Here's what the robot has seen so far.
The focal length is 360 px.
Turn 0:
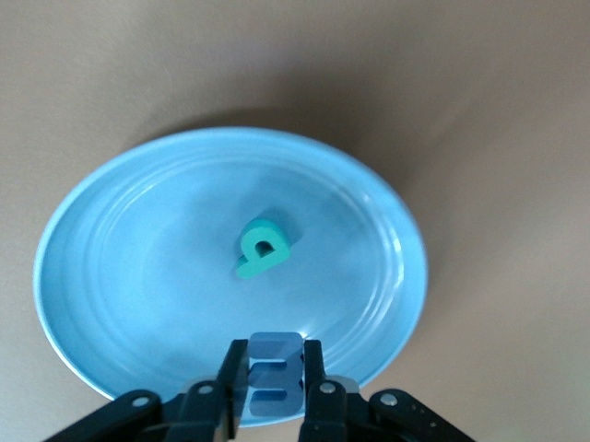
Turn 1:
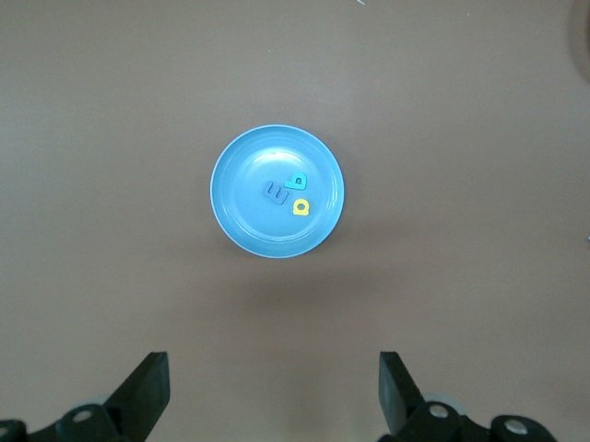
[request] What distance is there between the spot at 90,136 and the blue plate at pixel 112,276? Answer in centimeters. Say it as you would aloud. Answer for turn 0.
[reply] seven centimetres
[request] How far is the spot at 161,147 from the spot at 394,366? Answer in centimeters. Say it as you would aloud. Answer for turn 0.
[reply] twenty-two centimetres
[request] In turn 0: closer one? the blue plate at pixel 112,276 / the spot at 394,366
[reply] the blue plate at pixel 112,276
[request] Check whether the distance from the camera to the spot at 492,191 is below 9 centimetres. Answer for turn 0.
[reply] no
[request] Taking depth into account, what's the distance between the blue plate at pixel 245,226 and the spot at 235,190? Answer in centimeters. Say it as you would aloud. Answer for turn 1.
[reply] six centimetres
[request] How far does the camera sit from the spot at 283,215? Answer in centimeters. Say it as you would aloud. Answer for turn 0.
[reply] eighteen centimetres
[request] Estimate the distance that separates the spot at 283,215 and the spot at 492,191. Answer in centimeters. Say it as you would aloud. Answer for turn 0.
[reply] twelve centimetres
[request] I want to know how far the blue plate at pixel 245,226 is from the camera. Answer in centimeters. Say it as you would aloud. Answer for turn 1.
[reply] fifty-five centimetres
